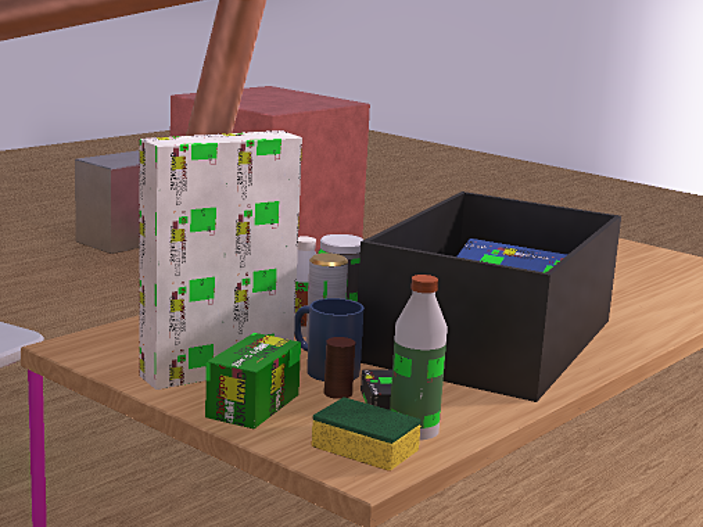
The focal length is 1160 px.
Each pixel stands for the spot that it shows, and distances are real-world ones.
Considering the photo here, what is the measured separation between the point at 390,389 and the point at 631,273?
0.808m

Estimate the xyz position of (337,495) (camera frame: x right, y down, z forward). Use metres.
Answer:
(-0.015, 0.245, 1.223)

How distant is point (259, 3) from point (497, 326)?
515 millimetres

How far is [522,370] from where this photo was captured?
1478 mm

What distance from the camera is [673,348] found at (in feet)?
5.602

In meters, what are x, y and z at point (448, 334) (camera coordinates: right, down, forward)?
(0.127, 0.093, 1.512)

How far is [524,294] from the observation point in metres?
1.452

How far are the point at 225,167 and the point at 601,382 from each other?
22.84 inches

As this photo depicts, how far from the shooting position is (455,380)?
1523mm

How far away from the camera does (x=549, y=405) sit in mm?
1471

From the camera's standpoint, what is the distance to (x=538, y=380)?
1.471m

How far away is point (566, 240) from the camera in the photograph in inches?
70.91

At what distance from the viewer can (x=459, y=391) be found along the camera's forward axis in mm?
1500

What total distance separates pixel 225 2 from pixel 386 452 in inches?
24.50

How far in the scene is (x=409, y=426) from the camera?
50.83 inches

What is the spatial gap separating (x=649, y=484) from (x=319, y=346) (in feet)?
5.116

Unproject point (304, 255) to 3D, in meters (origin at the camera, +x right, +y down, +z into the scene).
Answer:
(-0.067, -0.011, 1.648)

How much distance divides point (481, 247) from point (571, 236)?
14.6 cm
